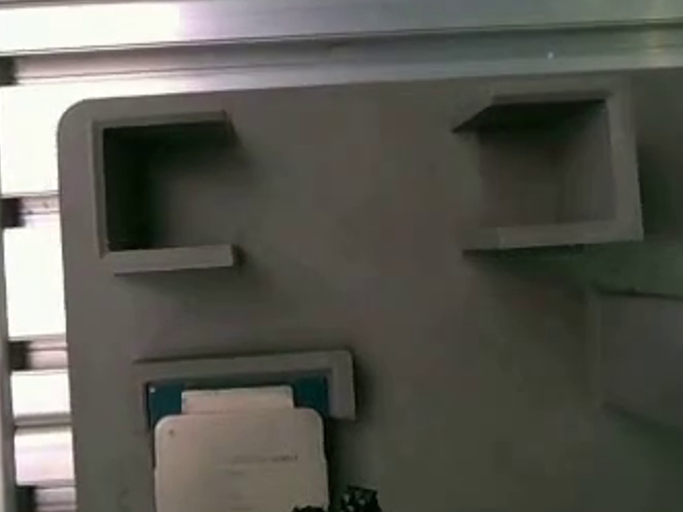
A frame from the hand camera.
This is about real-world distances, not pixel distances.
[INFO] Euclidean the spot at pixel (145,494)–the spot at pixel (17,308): 6.2 cm
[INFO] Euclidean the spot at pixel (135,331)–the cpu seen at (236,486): 4.9 cm
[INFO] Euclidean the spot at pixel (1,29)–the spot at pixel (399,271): 13.1 cm
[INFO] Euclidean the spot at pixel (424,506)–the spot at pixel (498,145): 10.1 cm
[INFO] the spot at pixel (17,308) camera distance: 22.3 cm
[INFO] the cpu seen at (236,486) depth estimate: 20.7 cm
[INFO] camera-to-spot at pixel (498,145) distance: 22.8 cm
